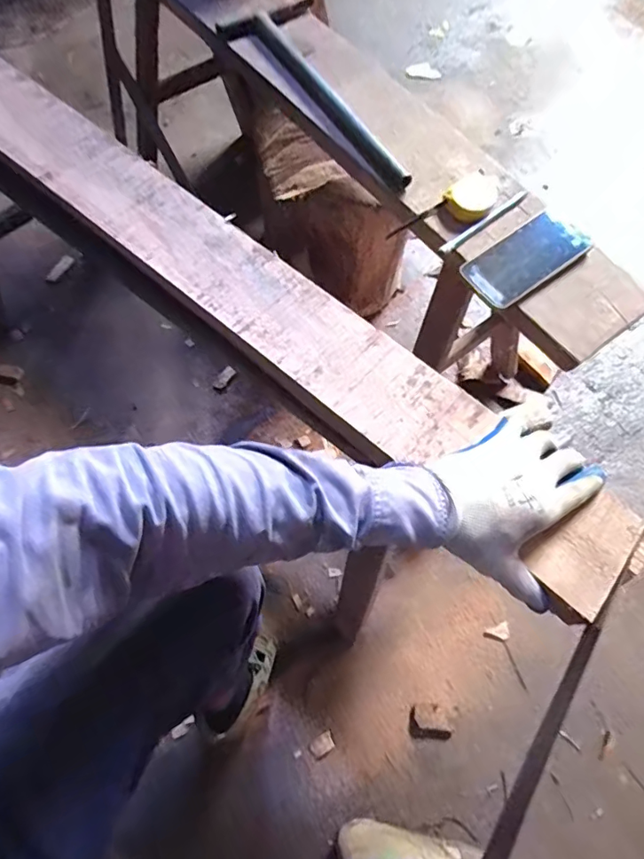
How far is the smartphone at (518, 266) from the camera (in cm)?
59.6
